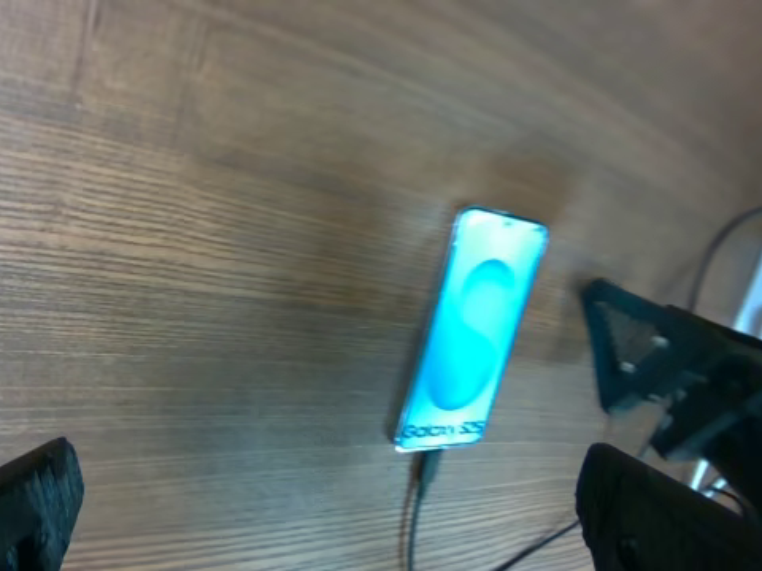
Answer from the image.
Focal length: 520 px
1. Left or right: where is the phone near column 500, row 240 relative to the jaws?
right
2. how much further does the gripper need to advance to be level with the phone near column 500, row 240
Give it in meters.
0.195
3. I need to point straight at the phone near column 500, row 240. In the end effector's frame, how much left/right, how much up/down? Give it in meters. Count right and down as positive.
[0.090, 0.029]
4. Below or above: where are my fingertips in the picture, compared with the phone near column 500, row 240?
below
